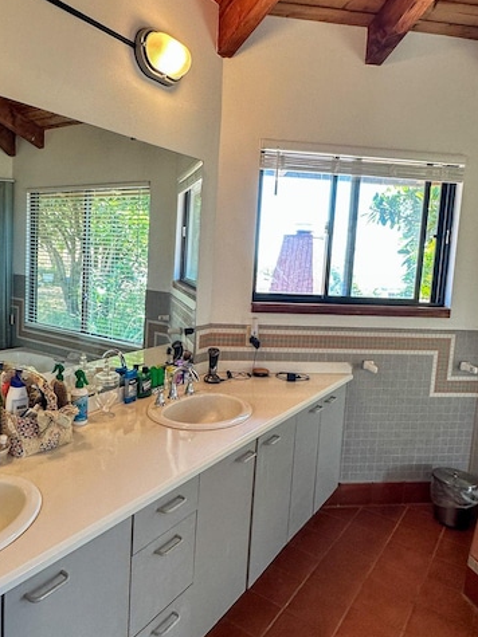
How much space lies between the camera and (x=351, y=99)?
260 cm

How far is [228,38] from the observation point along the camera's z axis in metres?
2.24

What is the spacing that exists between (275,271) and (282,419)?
101cm

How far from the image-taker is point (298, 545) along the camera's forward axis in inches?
99.6

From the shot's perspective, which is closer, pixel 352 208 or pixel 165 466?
pixel 165 466

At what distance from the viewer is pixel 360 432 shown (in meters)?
2.91

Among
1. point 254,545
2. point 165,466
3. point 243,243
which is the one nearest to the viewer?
point 165,466

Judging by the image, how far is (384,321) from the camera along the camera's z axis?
2834 millimetres

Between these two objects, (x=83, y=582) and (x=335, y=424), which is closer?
(x=83, y=582)

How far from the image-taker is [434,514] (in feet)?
9.61

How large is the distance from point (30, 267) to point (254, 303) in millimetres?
1368

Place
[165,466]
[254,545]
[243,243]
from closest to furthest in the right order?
[165,466], [254,545], [243,243]

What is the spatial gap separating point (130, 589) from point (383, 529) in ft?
6.19

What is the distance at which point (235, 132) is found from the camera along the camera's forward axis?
2.43 metres

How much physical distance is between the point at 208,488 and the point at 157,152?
1.36m

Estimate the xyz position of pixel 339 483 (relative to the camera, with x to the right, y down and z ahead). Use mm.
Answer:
(558, 960, 2912)

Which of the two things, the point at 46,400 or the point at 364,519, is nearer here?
the point at 46,400

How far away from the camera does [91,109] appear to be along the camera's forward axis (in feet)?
5.24

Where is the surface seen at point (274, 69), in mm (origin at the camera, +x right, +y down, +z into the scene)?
(170, -1319, 2456)

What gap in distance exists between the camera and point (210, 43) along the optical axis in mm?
2249

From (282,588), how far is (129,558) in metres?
1.22

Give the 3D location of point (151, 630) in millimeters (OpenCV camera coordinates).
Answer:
(-265, 899, 1379)

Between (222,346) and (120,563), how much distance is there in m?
1.48
